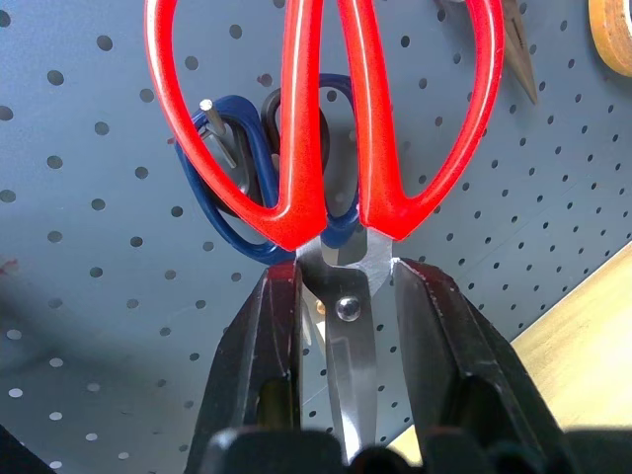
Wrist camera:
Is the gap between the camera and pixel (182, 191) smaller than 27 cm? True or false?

True

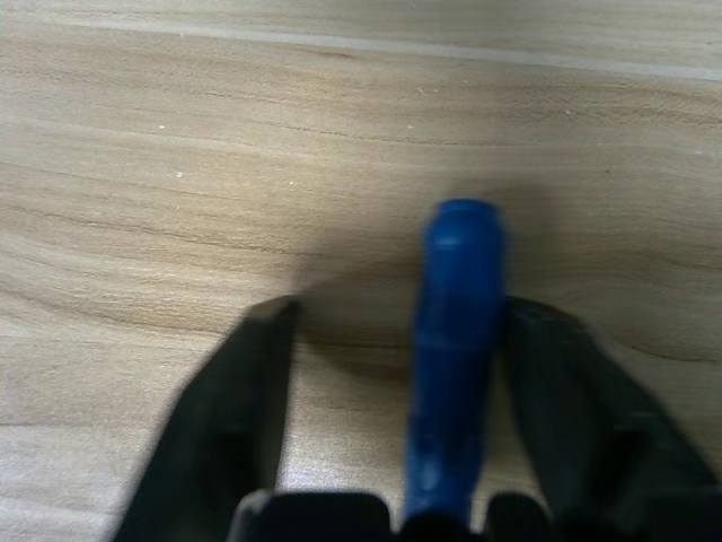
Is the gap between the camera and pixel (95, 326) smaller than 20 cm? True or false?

True

